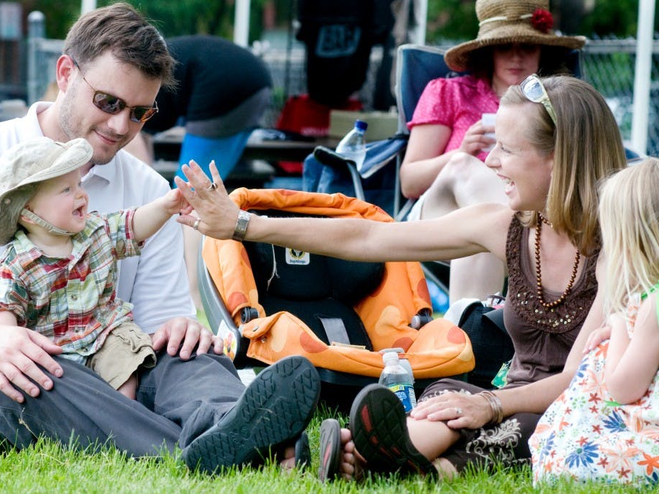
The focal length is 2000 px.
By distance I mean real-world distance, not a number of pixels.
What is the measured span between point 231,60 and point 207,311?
17.4 ft

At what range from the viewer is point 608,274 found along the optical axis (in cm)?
532

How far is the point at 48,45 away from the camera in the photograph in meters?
21.4

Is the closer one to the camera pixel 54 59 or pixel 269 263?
pixel 269 263

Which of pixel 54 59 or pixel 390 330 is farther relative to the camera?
pixel 54 59

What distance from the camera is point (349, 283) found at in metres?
8.18

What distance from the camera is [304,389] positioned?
520 cm

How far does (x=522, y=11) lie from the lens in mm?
10489

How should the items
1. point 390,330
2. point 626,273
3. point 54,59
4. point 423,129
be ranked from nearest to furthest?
point 626,273, point 390,330, point 423,129, point 54,59

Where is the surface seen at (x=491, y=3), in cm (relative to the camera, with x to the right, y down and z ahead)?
(86, -130, 1067)

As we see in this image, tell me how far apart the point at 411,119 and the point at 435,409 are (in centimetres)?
533

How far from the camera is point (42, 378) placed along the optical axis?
574 cm

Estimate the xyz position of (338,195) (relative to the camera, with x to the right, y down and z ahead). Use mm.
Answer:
(36, -214, 8367)

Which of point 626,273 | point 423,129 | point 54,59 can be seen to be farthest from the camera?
point 54,59

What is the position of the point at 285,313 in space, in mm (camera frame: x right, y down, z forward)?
(-155, 233, 7020)

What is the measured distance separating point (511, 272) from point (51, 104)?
1.75 metres

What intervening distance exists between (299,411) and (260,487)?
0.79 feet

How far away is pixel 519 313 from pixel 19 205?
1.59 meters

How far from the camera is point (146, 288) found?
272 inches

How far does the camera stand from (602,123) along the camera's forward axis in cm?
607

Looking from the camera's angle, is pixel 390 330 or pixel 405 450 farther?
pixel 390 330

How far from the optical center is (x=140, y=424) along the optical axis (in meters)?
5.87

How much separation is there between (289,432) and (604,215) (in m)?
1.02
